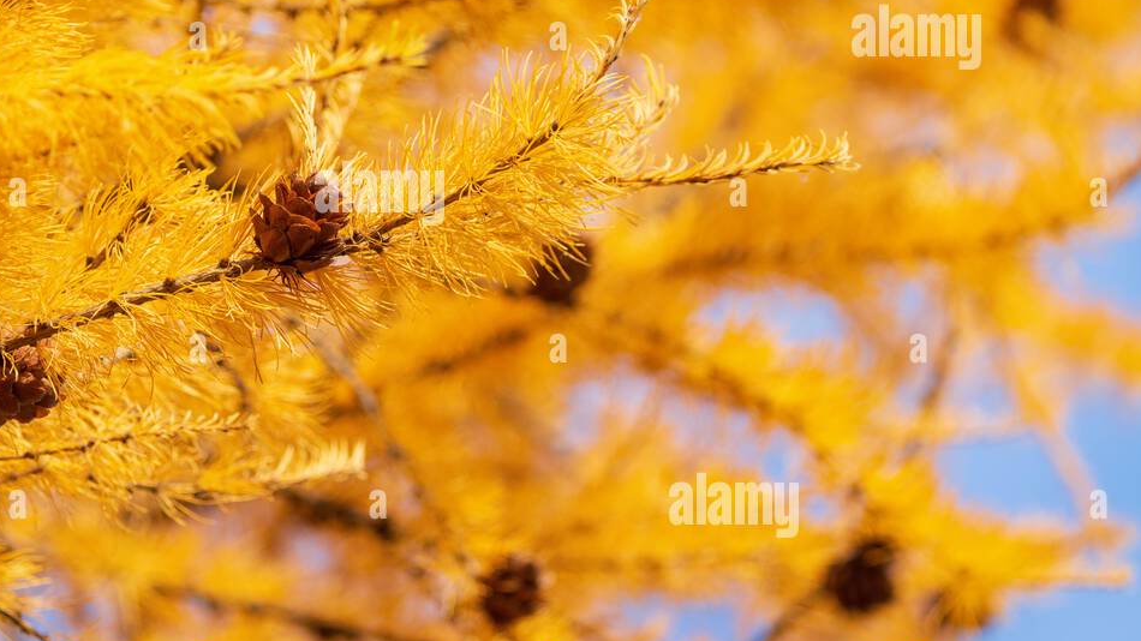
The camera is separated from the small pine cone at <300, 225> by 39.9 cm.
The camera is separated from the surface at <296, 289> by 41.8 cm.
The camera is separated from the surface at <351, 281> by 42.6 cm.
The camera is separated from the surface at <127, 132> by 38.6 cm.
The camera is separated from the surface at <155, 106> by 38.3 cm.
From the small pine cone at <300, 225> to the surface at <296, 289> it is 2.5 cm.
